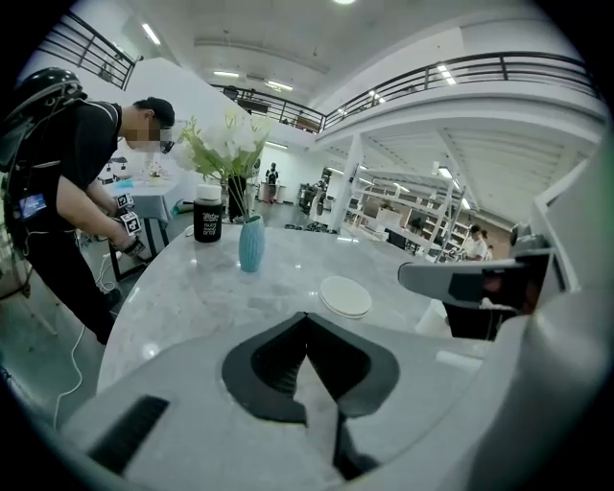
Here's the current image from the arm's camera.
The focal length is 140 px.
From where the picture was taken, the point at column 288, row 181 is about 16.6 ft away.
The point at column 375, row 171 has a depth from the camera of 7.8 ft.
The point at column 278, row 110 has a depth from the camera of 12.4 ft.
